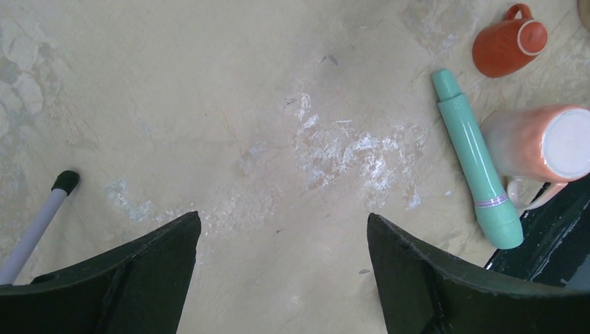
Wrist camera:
the surface at (500, 142) → the surface at (501, 80) length:
9.4 centimetres
the surface at (94, 28) depth (from camera):
32.7 centimetres
the surface at (564, 35) distance to camera:
38.3 centimetres
the surface at (564, 35) to the surface at (262, 161) dist:
42.1 centimetres
the surface at (262, 161) range from camera:
36.2 centimetres
lens-to-surface at (501, 80) distance:
38.1 centimetres
